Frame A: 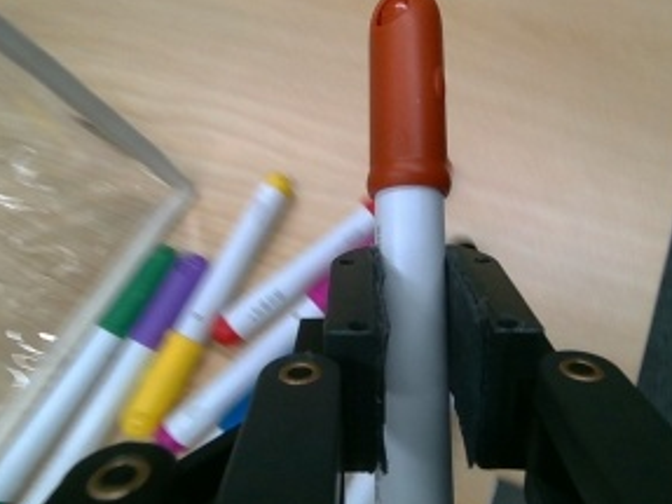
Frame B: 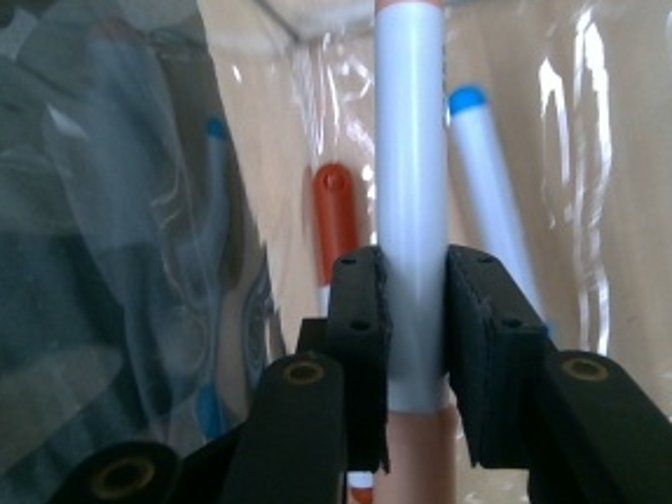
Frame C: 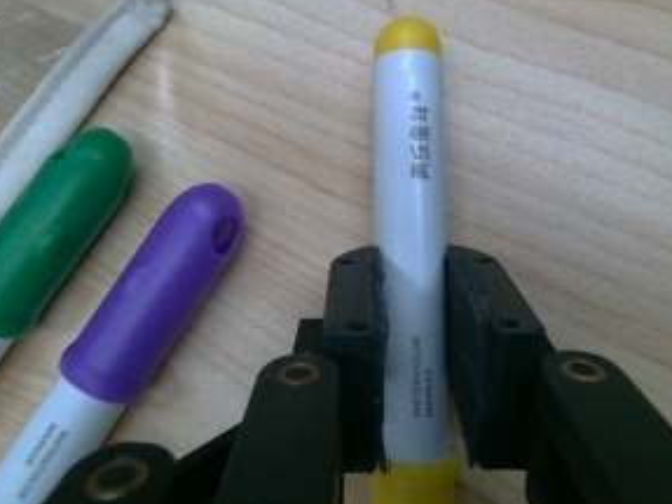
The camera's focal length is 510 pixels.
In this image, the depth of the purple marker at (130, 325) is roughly 0.102 m.
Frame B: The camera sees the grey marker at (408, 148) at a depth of 0.113 m.
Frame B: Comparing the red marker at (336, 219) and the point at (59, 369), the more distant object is the point at (59, 369).
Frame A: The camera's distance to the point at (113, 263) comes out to 0.265 m.
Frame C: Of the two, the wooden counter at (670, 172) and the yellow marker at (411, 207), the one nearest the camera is the yellow marker.
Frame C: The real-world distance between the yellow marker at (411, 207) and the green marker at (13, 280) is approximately 0.080 m.
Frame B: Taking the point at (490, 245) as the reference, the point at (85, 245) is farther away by 0.079 m.
